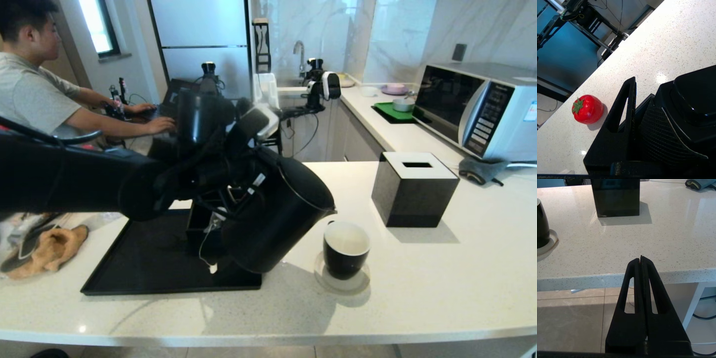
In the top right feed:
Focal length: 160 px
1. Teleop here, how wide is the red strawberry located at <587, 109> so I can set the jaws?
8.1cm.
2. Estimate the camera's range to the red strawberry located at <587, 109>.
40.4cm.
